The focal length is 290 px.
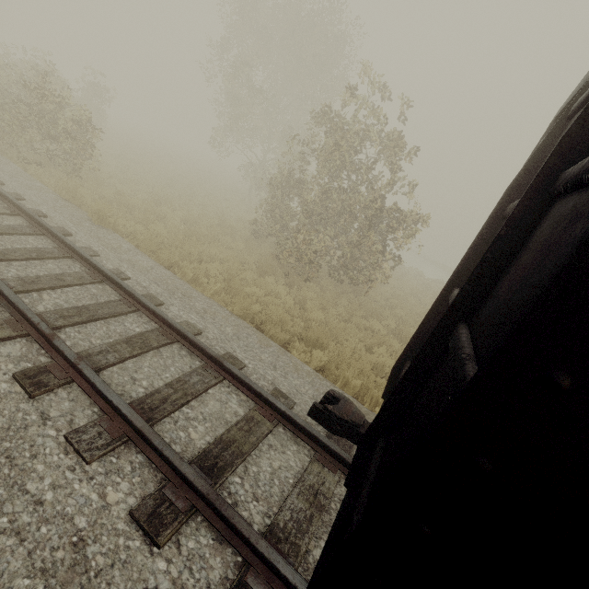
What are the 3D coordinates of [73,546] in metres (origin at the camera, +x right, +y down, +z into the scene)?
(-1.74, 1.98, 2.32)

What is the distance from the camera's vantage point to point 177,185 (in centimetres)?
1806

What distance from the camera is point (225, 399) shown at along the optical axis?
164 inches

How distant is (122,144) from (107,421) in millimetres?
29300

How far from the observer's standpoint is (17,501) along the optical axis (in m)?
2.46

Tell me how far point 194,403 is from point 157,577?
1792 mm

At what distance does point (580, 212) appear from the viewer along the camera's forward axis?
3.31 ft

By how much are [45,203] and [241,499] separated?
30.3 ft

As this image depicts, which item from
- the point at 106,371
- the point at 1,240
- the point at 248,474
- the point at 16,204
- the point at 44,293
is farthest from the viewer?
the point at 16,204

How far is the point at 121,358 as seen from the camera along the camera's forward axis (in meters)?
4.03

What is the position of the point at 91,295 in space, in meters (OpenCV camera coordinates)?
(-3.48, 0.02, 5.05)

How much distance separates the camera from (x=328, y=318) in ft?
30.5

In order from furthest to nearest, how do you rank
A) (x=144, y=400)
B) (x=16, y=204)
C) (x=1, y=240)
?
(x=16, y=204) > (x=1, y=240) > (x=144, y=400)

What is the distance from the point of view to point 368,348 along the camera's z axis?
340 inches

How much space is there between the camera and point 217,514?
9.04 ft

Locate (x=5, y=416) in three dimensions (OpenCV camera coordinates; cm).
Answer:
(-286, 120, 291)

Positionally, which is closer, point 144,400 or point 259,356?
point 144,400

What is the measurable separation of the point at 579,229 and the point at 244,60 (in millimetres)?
22158

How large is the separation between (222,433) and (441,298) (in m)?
2.97

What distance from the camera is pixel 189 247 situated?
380 inches

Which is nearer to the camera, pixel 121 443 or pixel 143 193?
pixel 121 443

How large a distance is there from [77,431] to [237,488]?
1738mm
